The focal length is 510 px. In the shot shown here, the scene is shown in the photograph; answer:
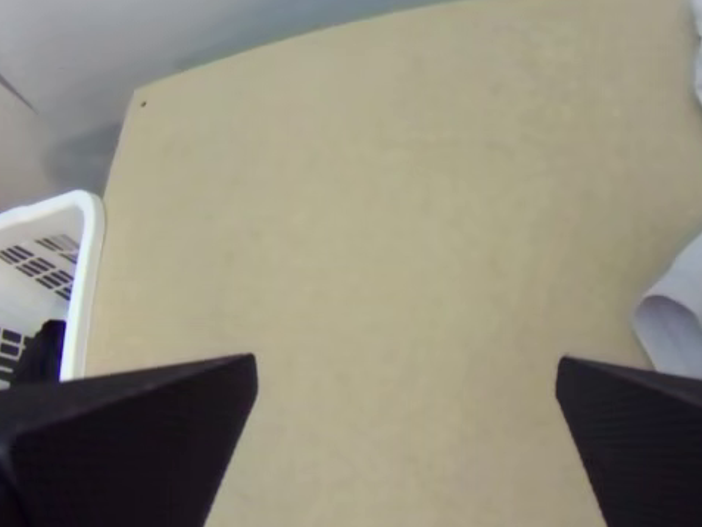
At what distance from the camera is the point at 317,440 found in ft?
0.966

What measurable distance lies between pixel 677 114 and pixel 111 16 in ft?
2.049

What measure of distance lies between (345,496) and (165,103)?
0.390 meters

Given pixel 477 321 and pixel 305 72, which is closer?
pixel 477 321

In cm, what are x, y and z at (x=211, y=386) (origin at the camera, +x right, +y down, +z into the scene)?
(-2.6, 2.2, 8.9)

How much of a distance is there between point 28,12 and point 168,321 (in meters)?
0.502

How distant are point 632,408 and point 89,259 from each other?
0.440 m

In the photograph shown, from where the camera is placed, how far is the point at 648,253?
0.258m

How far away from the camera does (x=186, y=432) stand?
0.080m

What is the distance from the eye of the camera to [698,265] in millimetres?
235

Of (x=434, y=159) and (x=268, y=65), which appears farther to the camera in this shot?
(x=268, y=65)

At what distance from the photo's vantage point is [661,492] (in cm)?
6.2

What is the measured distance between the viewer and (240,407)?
0.335ft

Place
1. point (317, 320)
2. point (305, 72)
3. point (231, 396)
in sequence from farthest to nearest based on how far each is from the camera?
point (305, 72)
point (317, 320)
point (231, 396)

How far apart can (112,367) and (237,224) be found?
0.156 metres

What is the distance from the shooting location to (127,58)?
61.1 centimetres

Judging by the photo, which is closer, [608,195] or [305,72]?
[608,195]

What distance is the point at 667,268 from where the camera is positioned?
25.0cm

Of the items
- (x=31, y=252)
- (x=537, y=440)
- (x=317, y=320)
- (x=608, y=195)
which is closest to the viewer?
(x=537, y=440)

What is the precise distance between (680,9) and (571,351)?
0.285 m

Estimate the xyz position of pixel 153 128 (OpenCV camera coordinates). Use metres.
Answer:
(-0.193, -0.127, 0.455)

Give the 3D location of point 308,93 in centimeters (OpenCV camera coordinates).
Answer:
(-3.6, -13.7, 39.5)

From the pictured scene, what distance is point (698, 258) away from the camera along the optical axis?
23.5 cm
